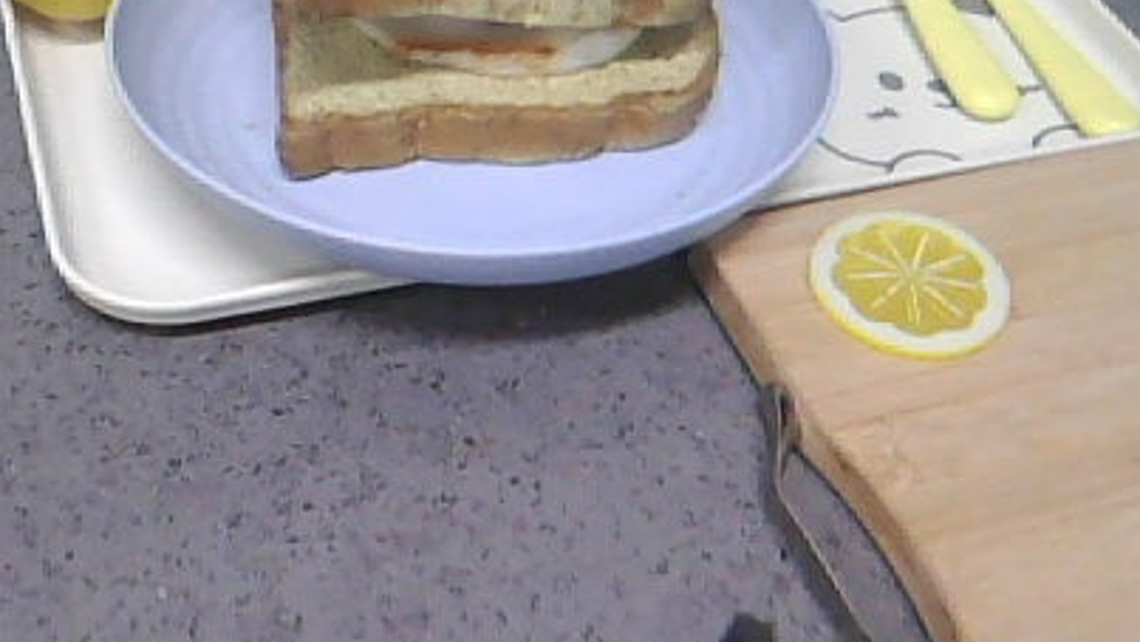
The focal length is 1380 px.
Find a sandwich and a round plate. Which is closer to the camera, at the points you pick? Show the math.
Sandwich: pixel (468, 12), depth ≈ 39.5 cm
Round plate: pixel (190, 46), depth ≈ 45.3 cm
Depths: 39.5 < 45.3
Closer: sandwich
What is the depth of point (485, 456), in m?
0.380
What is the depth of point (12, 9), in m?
0.461
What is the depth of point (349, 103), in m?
0.411
